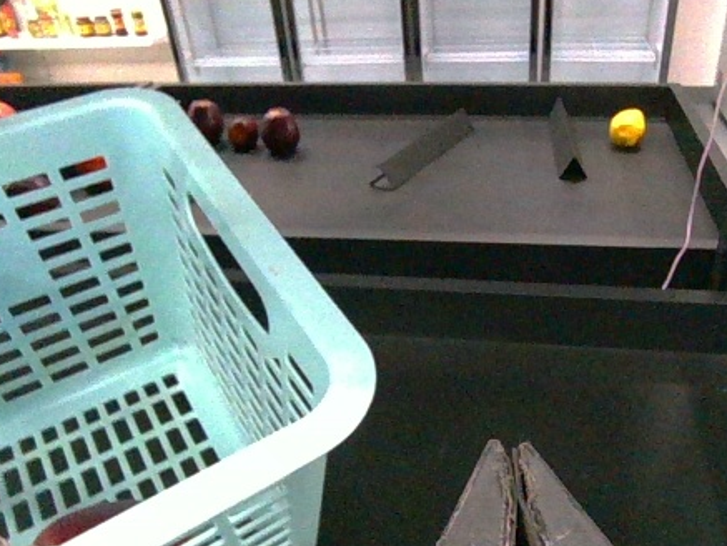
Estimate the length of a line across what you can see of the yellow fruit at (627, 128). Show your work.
Physical size ~ 8.4 cm
Edges: (627, 109), (627, 150)
Size in pixels = 150 - 109 = 41 px
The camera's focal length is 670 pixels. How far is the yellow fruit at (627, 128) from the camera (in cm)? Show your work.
Depth = focal length * physical size / size in pixels = 670 * 8.4 / 41 = 137.3 cm
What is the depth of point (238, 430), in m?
0.432
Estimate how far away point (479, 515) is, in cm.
8.0
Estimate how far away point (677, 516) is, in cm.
57.7
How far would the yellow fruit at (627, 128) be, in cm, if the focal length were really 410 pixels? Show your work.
Depth = focal length * physical size / size in pixels = 410 * 8.4 / 41 = 84.0 cm
